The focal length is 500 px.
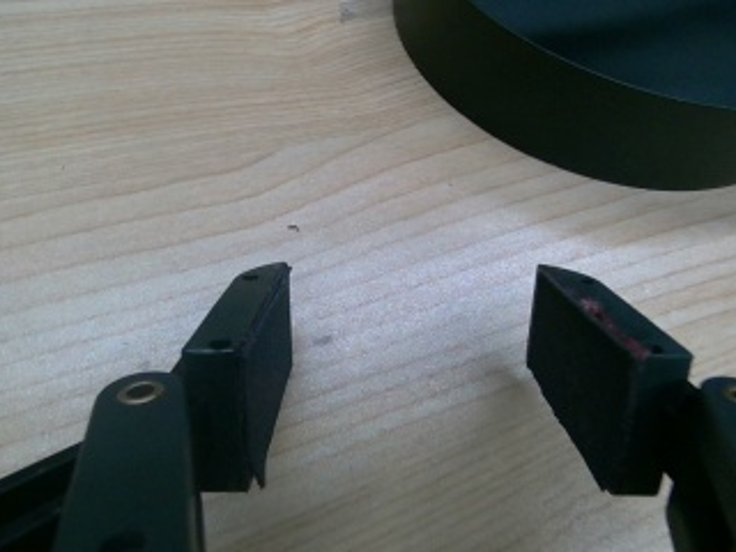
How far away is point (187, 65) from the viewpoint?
0.15 metres

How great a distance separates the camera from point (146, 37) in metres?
0.15

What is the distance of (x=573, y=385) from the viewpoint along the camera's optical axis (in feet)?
0.27

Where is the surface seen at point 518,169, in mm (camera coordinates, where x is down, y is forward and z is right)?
(-30, 140, 42)

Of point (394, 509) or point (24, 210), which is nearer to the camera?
point (394, 509)

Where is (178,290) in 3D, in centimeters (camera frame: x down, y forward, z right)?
(0.3, 11.4, -4.3)

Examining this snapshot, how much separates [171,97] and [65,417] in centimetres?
9.0

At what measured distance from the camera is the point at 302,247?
0.400 feet

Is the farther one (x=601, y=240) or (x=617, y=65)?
(x=617, y=65)

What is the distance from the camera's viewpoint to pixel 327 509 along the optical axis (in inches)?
3.72

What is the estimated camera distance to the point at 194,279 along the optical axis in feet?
0.38

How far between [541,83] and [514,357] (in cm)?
6.8

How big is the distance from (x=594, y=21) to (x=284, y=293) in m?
0.15

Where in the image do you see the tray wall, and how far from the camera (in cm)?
[612,127], 12.5 cm

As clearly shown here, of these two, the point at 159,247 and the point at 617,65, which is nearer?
the point at 159,247

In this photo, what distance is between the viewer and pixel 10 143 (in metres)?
0.13

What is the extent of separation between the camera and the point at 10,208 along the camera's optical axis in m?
0.12
